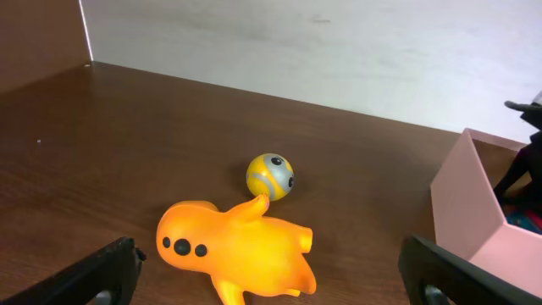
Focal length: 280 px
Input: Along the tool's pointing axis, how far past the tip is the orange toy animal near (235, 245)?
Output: I'd say 90mm.
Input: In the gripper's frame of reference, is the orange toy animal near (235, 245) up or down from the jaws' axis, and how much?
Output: Go 87mm down.
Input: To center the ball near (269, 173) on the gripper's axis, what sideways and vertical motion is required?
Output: Go 3mm left and 83mm down.
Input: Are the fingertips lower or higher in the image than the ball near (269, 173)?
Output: The fingertips are lower in the image.
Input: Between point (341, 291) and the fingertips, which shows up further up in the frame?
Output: In the frame, the fingertips appear further up.
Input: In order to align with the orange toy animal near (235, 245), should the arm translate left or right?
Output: The orange toy animal near (235, 245)? left.
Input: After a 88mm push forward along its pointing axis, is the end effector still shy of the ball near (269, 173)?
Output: Yes
